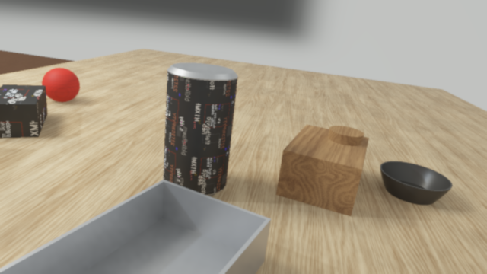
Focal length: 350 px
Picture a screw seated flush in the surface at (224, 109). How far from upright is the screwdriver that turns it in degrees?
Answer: 90°
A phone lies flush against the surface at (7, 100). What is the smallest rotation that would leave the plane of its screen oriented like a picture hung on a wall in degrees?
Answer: 88°
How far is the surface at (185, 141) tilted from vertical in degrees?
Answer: 0°
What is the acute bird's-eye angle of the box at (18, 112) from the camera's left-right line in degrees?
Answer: 68°
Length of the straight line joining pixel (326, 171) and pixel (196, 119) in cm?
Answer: 13.4 cm
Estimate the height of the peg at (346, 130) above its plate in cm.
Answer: 1.1 cm
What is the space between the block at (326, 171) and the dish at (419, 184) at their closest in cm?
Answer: 1.9 cm
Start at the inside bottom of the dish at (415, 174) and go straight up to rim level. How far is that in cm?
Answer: 2.1 cm
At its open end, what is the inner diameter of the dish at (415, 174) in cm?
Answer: 7.3 cm
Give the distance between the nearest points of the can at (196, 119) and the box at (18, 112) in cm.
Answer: 18.9 cm
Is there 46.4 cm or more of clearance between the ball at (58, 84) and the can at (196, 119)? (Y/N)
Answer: N
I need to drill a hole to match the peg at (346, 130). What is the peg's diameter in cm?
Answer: 3.9 cm
